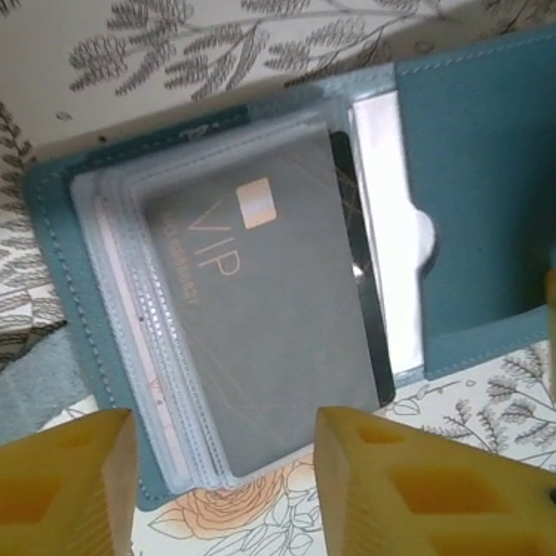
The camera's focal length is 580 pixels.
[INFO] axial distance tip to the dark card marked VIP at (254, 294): 0.059 meters
